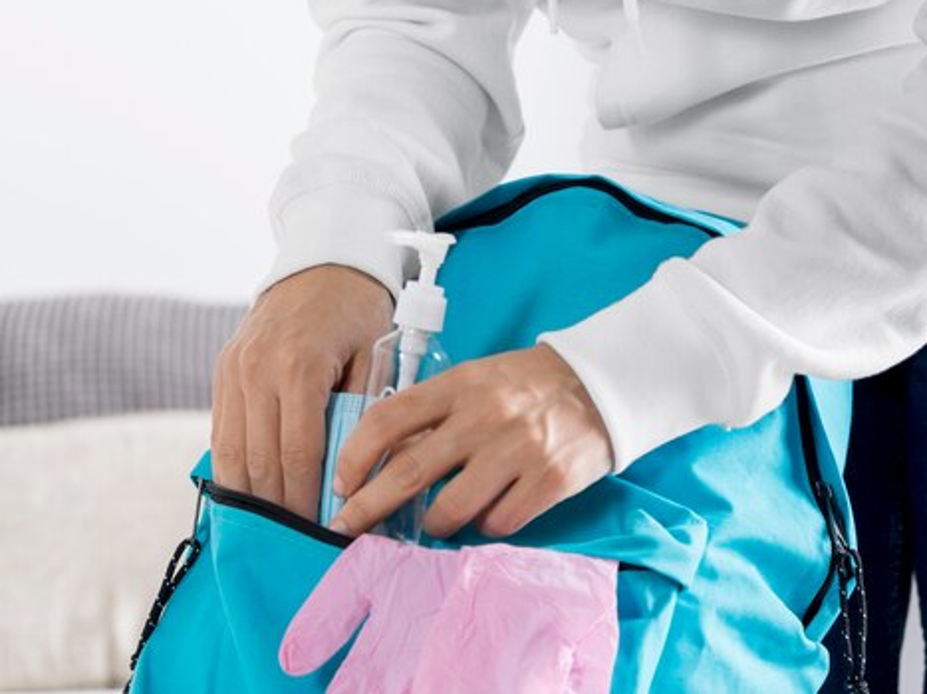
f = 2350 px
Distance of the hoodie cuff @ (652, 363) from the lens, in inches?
~44.2 inches
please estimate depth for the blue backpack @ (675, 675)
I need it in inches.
~44.0 inches
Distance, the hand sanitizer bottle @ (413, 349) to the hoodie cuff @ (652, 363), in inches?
~5.1 inches
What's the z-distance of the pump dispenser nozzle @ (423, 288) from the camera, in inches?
~45.7 inches
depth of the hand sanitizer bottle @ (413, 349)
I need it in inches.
~46.2 inches
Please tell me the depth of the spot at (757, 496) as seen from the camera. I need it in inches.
~45.9 inches
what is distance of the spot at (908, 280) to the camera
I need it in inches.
~45.6 inches
